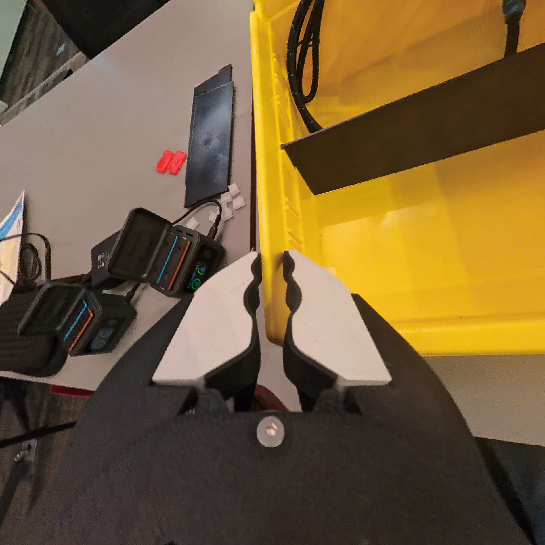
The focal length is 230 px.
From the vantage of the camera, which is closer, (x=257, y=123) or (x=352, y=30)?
(x=257, y=123)

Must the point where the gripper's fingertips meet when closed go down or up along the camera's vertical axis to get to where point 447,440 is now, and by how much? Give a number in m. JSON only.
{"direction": "down", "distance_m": 0.048}

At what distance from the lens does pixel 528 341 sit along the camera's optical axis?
3.89 inches

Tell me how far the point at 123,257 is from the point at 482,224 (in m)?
0.318

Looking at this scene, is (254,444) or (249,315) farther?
(249,315)

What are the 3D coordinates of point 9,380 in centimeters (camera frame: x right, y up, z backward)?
(-161.9, -66.2, -140.6)

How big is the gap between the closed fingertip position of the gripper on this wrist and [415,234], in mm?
122

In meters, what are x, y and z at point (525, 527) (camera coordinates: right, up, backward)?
(0.211, -0.213, -0.191)

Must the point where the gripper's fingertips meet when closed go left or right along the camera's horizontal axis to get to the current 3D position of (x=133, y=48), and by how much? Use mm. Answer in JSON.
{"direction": "left", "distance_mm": 303}

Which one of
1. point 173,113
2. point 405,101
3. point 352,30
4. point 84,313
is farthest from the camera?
point 173,113

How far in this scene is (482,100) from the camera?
0.456 ft

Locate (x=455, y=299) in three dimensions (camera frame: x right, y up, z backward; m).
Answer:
(0.131, -0.019, -0.163)

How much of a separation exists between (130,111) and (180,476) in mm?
598

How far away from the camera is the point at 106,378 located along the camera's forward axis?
0.208 ft

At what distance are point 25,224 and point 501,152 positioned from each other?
0.838 m

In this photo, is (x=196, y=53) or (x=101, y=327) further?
(x=196, y=53)

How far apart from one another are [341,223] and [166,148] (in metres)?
0.334

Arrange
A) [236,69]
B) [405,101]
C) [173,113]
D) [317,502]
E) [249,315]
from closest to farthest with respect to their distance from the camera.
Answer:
[317,502] → [249,315] → [405,101] → [236,69] → [173,113]

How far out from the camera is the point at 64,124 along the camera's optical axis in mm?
570

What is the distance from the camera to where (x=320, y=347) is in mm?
71

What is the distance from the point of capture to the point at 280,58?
21.6 centimetres

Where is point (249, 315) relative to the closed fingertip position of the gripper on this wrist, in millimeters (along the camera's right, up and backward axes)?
(-8, -26, 60)

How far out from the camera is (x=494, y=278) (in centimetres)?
15.6

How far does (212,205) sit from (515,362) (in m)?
0.324

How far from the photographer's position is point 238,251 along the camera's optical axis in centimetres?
27.5

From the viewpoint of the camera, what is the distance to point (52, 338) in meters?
0.356

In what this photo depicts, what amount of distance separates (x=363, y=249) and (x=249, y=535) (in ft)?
0.628
